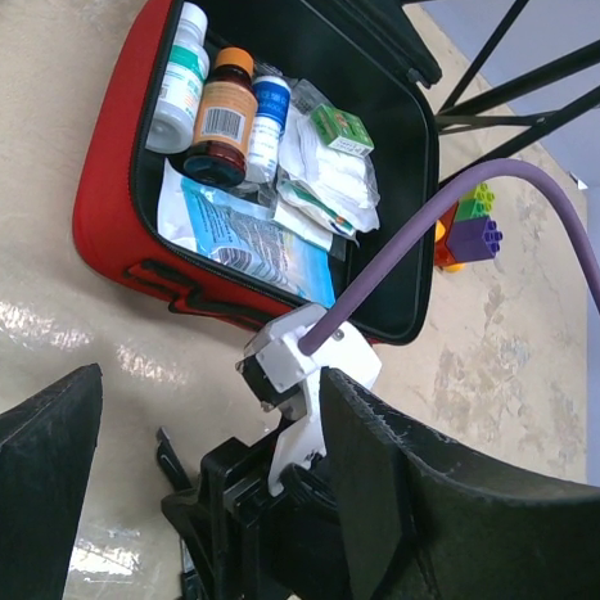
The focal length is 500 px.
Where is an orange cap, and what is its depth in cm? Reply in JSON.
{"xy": [238, 57], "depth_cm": 36.2}
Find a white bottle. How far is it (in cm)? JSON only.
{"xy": [186, 70], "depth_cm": 31.9}
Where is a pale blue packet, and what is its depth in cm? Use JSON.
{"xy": [233, 230], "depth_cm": 34.7}
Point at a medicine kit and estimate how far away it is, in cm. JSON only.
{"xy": [303, 28], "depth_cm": 37.3}
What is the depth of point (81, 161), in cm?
32.4
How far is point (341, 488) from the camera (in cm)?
12.3
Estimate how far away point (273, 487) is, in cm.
22.0
